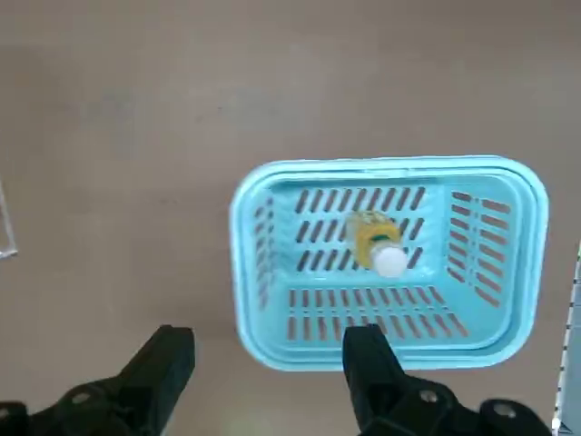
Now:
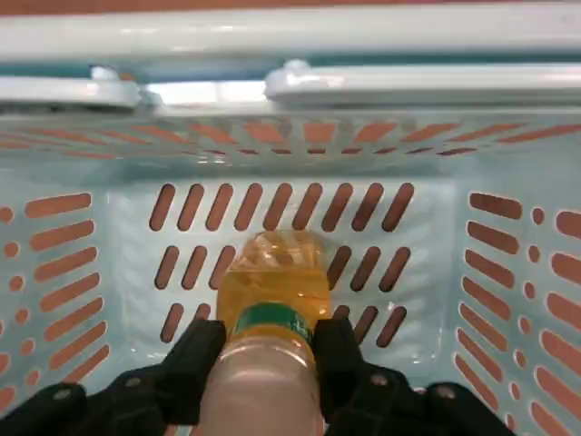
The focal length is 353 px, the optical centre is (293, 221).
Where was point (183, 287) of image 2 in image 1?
[311, 241]
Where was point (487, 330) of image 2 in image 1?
[459, 251]
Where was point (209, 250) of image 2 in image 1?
[324, 222]
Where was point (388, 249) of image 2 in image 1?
[413, 219]
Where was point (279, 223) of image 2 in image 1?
[359, 208]
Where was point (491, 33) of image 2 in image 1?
[453, 164]
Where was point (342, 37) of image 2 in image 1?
[422, 165]
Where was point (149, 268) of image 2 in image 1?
[293, 232]
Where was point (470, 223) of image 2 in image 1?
[452, 205]
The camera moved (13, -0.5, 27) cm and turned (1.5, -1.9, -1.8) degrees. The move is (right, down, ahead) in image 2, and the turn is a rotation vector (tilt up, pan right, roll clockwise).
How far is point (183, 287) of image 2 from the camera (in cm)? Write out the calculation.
Match in image 1: (311, 241)
Lens distortion: small
Without the rotation = (311, 241) rotated by (-1.5, 1.9, 1.8) degrees = (322, 251)
Parallax in x = 322 - 183 = 139 px
Pixels from centre = 322 - 293 = 29 px
Depth = (focal length × move right - pixels from centre × move ahead) / parallax = (353 × 13 - 29 × 27) / 139 = (4589 - 783) / 139 = 3806 / 139 = 27.4 cm
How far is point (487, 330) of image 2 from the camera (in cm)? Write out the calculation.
Match in image 1: (459, 251)
Lens distortion: small
Without the rotation = (459, 251) rotated by (-1.5, 1.9, 1.8) degrees = (473, 266)
Parallax in y = 266 - 330 = -64 px
Pixels from centre = 266 - 221 = 45 px
Depth = (focal length × move down - pixels from centre × move ahead) / parallax = (353 × (-0.5) - 45 × 27) / (-64) = (-176.5 - 1215) / (-64) = -1391.5 / (-64) = 21.7 cm
